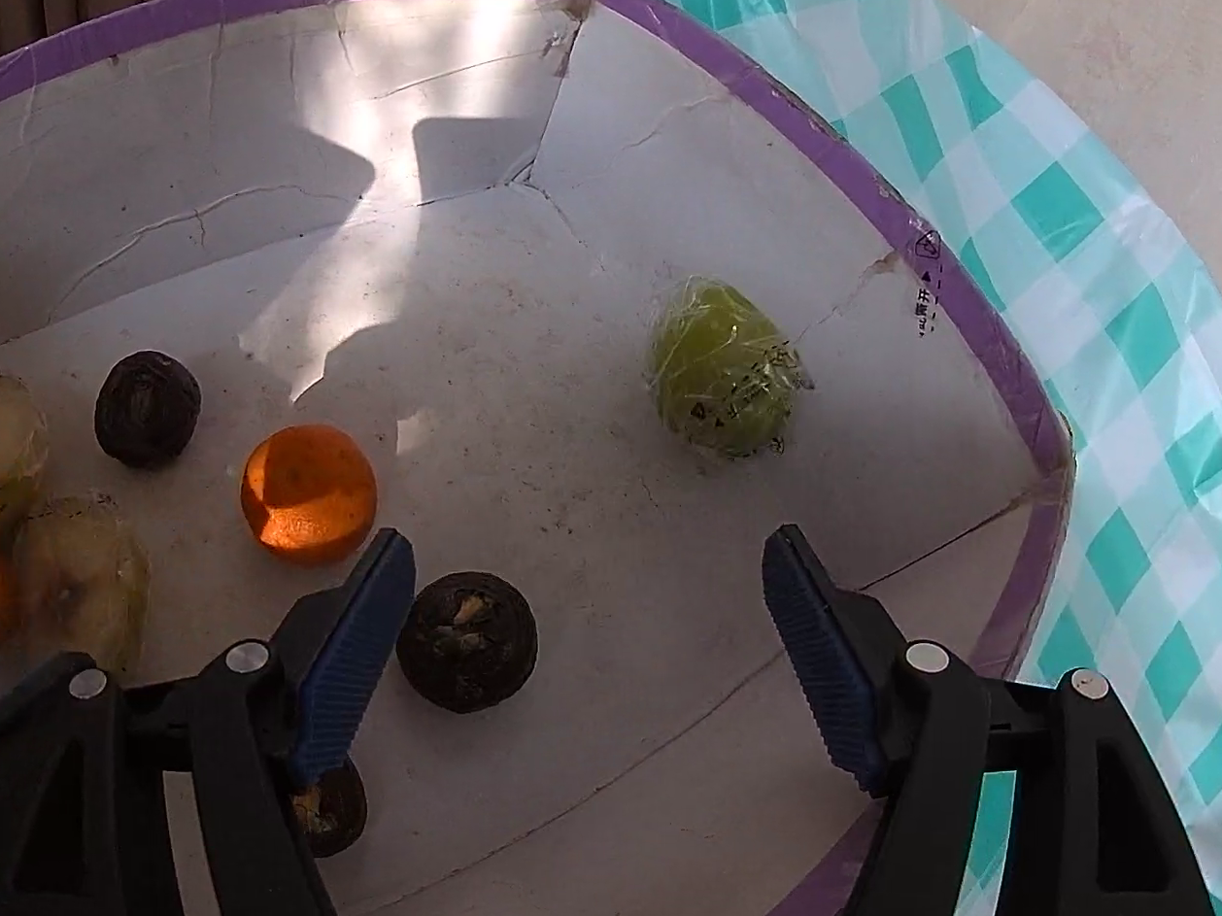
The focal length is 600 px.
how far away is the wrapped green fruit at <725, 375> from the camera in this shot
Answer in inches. ~7.6 inches
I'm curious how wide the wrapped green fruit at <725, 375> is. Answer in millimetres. ~55 millimetres
